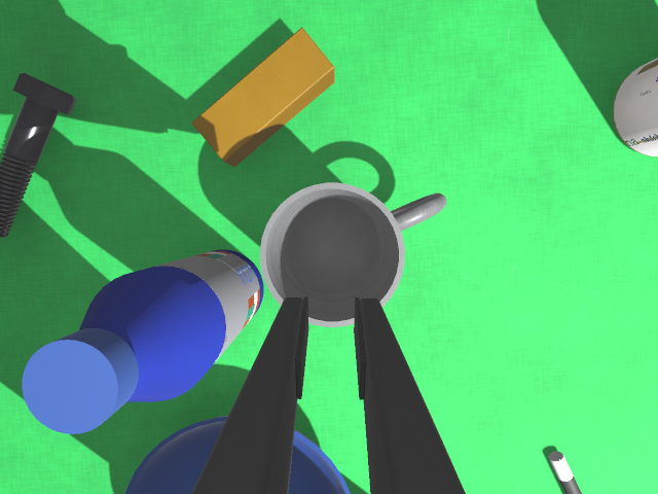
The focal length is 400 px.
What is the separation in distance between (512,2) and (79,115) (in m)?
0.318

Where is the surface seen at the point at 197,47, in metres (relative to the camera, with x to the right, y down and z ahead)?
(-0.093, -0.142, 0.284)

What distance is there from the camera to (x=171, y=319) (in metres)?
0.158

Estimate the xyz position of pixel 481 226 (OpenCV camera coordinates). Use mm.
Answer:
(111, -15, 291)

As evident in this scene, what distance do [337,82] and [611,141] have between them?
200 mm

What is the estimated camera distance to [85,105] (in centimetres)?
28.8

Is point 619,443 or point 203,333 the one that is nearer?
point 203,333

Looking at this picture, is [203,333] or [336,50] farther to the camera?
[336,50]

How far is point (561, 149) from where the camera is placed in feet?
0.938

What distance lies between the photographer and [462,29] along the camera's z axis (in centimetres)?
28.1

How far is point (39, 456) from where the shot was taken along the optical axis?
307mm

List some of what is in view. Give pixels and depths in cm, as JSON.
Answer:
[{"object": "bottle", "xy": [143, 340], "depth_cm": 14.5}, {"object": "mug", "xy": [338, 248], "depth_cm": 28.9}, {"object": "battery", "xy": [563, 472], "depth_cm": 29.2}, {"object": "block", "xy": [266, 99], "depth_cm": 25.7}, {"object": "bolt", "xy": [28, 141], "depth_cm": 26.8}]

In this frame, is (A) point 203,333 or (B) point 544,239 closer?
(A) point 203,333

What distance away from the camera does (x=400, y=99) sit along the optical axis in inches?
11.22

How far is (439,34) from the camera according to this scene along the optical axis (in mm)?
282

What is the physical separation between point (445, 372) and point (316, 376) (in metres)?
0.097

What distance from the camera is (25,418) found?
12.02 inches

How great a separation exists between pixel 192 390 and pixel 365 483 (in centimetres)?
15.0
